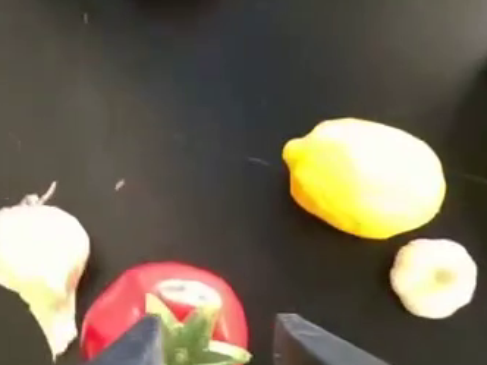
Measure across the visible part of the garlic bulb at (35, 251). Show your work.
Real size ≈ 5.9 cm
Edge pixels: (7, 206), (76, 314)
Size in pixels = √((76 − 7)² + (314 − 206)²) = 128 px
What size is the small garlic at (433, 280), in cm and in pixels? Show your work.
Real size ≈ 3.6 cm
Edge pixels: (433, 239), (433, 318)
Size in pixels = 318 − 239 = 79 px
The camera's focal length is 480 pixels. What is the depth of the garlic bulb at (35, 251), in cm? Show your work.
Distance from the camera = focal length × real size ÷ size in pixels = 480 × 5.9 ÷ 128 = 22.1 cm
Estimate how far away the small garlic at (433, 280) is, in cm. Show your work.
Distance from the camera = focal length × real size ÷ size in pixels = 480 × 3.6 ÷ 79 = 21.9 cm
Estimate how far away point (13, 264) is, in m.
0.20
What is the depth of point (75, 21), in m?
0.26
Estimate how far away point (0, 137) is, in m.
0.25
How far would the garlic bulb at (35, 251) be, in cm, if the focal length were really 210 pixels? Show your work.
Distance from the camera = focal length × real size ÷ size in pixels = 210 × 5.9 ÷ 128 = 9.7 cm
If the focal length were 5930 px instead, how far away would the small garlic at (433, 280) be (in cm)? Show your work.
Distance from the camera = focal length × real size ÷ size in pixels = 5930 × 3.6 ÷ 79 = 270.2 cm
